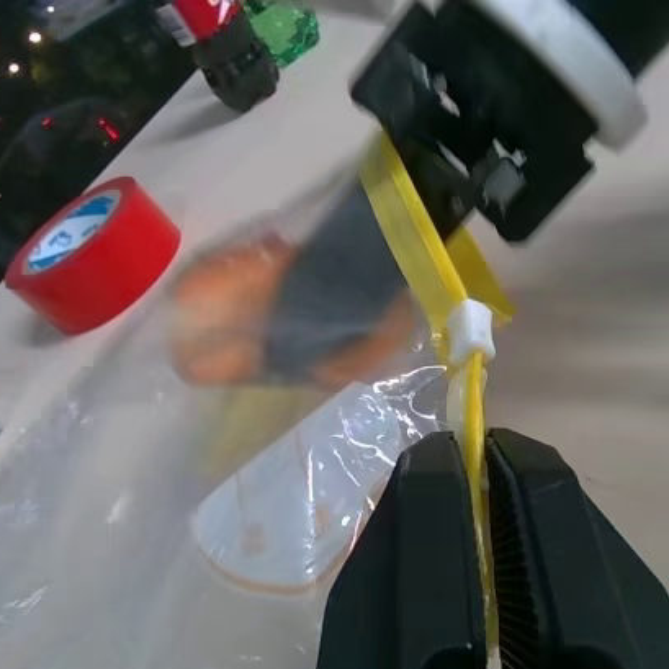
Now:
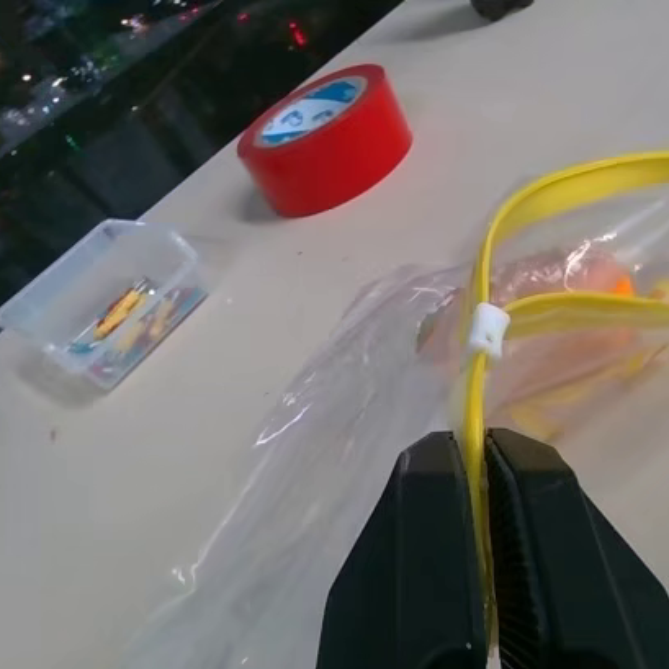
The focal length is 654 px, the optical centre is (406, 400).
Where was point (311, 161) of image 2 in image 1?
[80, 277]
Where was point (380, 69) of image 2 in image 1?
[131, 180]
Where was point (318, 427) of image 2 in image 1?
[106, 542]
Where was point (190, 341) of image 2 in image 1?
out of view
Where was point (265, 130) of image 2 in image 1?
[33, 256]
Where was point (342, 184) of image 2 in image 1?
[118, 292]
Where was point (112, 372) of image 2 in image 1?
out of view
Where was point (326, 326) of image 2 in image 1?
[111, 438]
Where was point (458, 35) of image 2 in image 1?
[215, 129]
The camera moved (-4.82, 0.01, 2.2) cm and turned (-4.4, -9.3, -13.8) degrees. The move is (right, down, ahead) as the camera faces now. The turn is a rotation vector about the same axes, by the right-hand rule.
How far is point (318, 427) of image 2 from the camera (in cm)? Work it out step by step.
Same point in image 1: (106, 542)
Lens distortion: small
Without the rotation = (106, 542) rotated by (4.4, 9.3, 13.8) degrees = (211, 426)
Shift in x = 211 - 318 = -107 px
Pixels from centre = 211 - 406 = -195 px
Depth = (focal length × move right - pixels from centre × move ahead) / shift = (654 × (-4.82) - (-195) × 2.2) / (-107) = (-3152.28 - (-429)) / (-107) = -2723.28 / (-107) = 25.5 cm
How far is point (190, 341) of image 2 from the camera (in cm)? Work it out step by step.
Same point in image 1: out of view, so can't triangulate
Depth by eye ≈ 35.8 cm
